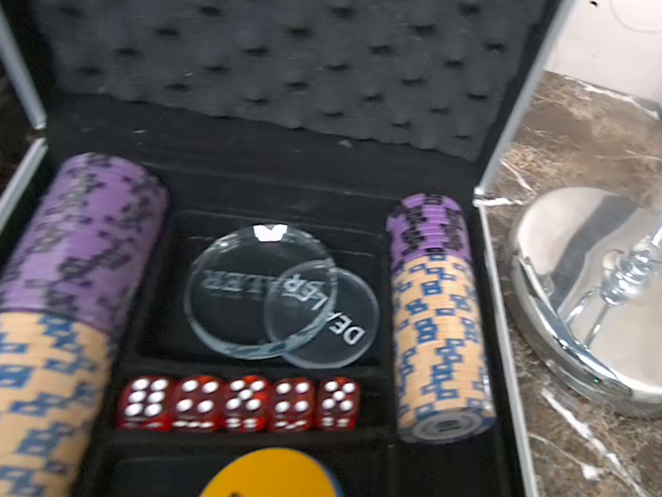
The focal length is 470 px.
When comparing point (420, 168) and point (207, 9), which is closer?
point (207, 9)

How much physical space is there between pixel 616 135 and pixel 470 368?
30.3 centimetres

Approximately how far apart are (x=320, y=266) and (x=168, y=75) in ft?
0.33

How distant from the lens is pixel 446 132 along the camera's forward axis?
0.786ft

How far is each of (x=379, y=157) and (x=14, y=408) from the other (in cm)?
16.6

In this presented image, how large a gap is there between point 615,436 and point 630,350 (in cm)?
4.2

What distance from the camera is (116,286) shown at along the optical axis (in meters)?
0.20

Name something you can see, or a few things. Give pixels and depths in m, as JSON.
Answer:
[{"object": "stand", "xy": [621, 305], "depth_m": 0.233}, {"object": "dice", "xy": [239, 404], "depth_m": 0.191}]

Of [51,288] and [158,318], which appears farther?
[158,318]

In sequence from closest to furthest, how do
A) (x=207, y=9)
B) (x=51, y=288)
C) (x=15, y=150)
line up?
(x=51, y=288)
(x=207, y=9)
(x=15, y=150)

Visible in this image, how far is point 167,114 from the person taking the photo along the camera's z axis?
0.24 meters

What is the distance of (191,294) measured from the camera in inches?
8.91

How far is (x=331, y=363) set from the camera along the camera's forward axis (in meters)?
0.21

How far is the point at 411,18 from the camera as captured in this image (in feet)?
0.64

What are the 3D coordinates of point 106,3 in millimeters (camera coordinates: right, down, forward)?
(-81, -87, 209)

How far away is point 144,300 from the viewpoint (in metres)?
0.21

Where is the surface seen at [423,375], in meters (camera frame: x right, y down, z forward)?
(0.037, 0.047, 0.182)

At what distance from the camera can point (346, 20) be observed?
0.20 metres
